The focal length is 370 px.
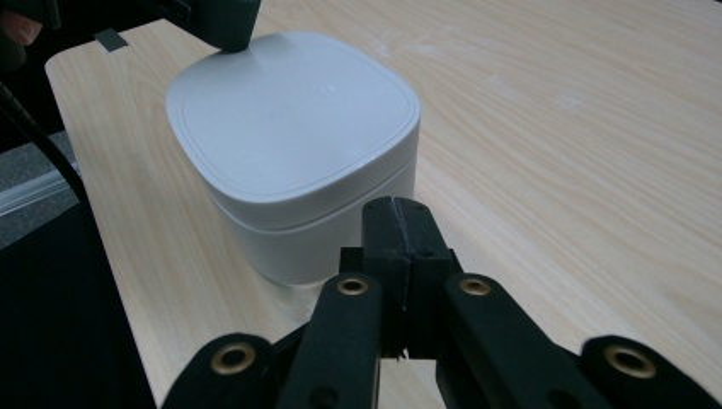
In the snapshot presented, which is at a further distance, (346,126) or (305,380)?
(346,126)

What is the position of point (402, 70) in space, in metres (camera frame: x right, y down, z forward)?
(0.038, -0.119, 0.331)

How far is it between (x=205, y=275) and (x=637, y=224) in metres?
0.261

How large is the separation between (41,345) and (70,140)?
154 millimetres

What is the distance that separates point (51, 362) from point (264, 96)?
262 millimetres

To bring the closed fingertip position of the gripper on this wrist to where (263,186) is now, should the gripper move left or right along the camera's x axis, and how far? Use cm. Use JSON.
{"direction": "left", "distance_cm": 3.5}

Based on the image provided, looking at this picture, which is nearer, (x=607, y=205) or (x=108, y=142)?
(x=607, y=205)

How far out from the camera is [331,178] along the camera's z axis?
0.337 feet

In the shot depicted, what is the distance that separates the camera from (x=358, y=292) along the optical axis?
71 millimetres

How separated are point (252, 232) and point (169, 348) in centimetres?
12.2

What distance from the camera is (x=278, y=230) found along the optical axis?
108 millimetres

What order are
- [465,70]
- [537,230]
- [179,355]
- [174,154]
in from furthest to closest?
[465,70]
[174,154]
[537,230]
[179,355]

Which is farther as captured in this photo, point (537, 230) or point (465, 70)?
point (465, 70)

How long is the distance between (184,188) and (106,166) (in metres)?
0.071

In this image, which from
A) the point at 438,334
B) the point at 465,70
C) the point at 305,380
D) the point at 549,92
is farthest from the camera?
the point at 465,70

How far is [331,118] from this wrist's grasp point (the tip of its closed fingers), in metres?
0.039

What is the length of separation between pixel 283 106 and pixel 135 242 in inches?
6.60

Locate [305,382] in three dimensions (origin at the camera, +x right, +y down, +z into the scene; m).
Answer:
(-0.007, 0.022, 0.046)

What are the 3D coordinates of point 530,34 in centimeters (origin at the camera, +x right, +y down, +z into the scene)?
(16.6, -16.5, 35.9)

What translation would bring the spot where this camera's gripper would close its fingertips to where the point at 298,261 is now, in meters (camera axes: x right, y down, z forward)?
(-0.029, 0.012, 0.007)

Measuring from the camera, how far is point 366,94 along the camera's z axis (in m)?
0.125

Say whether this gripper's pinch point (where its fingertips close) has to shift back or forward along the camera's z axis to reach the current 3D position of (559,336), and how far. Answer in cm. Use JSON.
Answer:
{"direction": "forward", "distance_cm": 7.4}

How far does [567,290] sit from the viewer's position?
0.200 meters

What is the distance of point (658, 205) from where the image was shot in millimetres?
232

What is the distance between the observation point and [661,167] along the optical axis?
0.821ft

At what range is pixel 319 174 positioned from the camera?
0.339 feet

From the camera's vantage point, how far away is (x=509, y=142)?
27.0 centimetres
